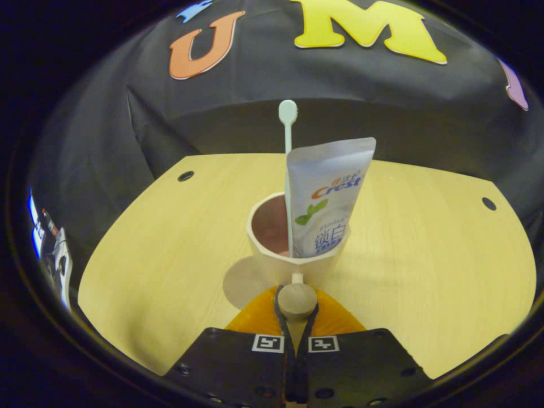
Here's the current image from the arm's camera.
> Checking: how far is the spot at 412,335 from my camera right now? (in centimetres) Roughly is fine.
10 centimeters
> Checking: how far is the spot at 150,283 from my camera right now? (in centimetres) Roughly is fine.
21 centimeters
> Checking: how far is the spot at 224,212 from my camera right now? (in centimetres) Roughly is fine.
30 centimeters
> Checking: how far is the spot at 250,165 from my camera right now? (in centimetres) Roughly is fine.
42 centimeters
